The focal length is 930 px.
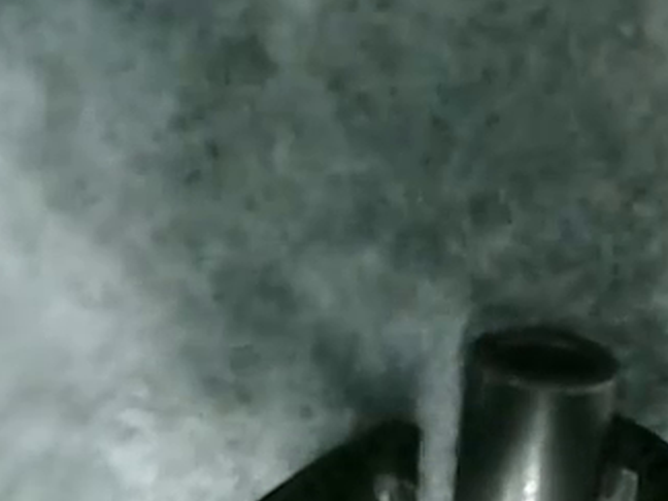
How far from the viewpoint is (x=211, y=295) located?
10.6 centimetres

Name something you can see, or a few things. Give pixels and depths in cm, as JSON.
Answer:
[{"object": "sleeve", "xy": [522, 473], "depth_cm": 9.9}]

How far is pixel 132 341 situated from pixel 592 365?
51 mm

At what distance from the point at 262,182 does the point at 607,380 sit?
4.3cm

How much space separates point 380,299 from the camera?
10.9 cm

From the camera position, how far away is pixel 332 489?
0.106 m

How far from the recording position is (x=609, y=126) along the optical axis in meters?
0.106

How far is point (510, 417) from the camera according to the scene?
0.098 meters

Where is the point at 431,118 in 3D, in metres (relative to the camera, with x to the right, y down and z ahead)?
(0.011, -0.015, 0.103)

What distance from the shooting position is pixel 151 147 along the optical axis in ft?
0.331

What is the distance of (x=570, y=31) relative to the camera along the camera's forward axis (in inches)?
4.02

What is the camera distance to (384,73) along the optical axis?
101 mm

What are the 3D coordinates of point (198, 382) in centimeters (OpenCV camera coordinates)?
(-1.5, 1.5, 10.9)

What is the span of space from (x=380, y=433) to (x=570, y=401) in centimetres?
2.5
